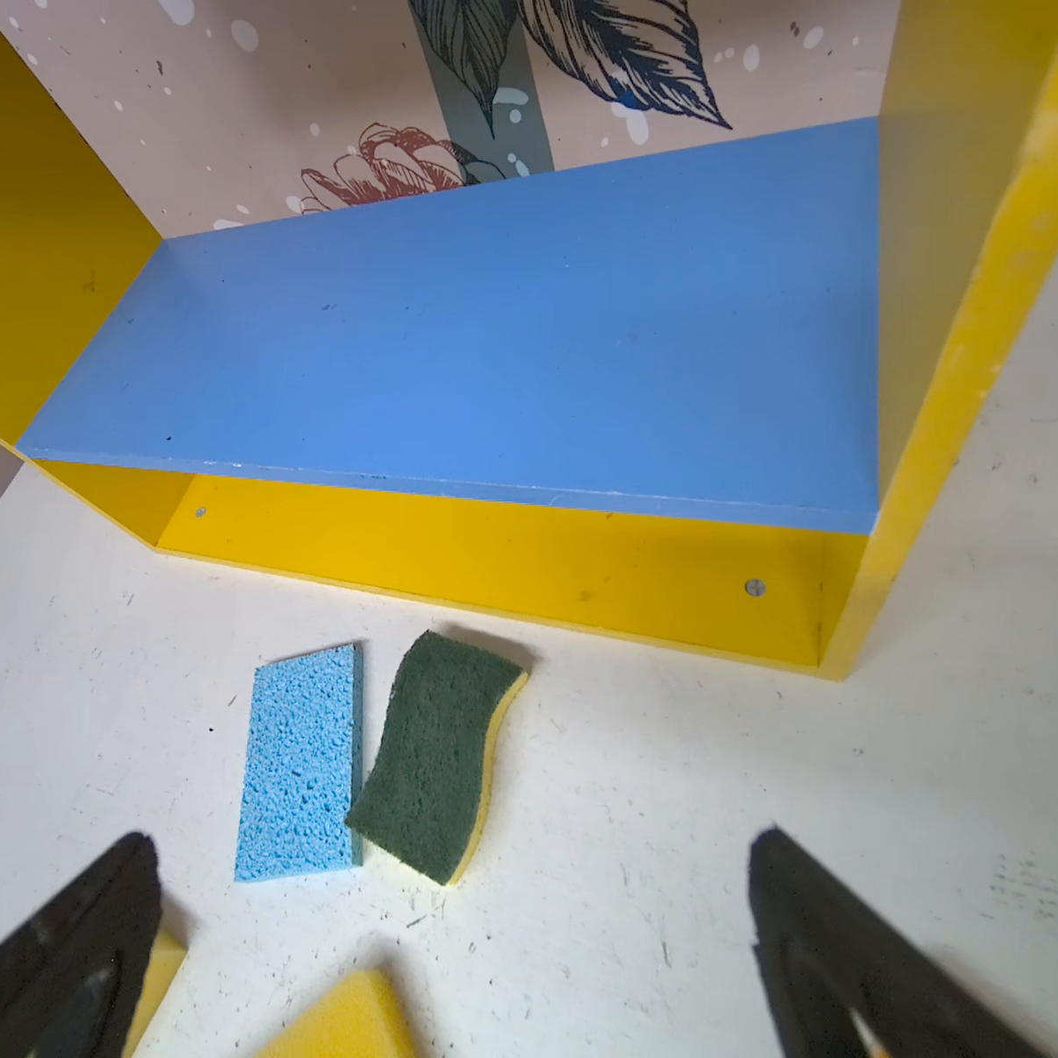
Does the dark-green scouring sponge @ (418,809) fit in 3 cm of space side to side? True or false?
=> false
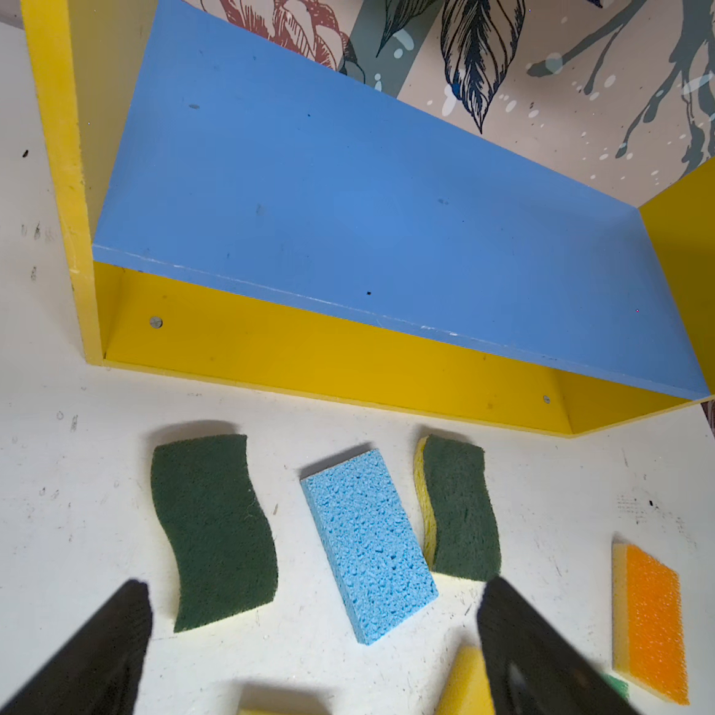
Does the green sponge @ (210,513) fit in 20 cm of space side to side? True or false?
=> true
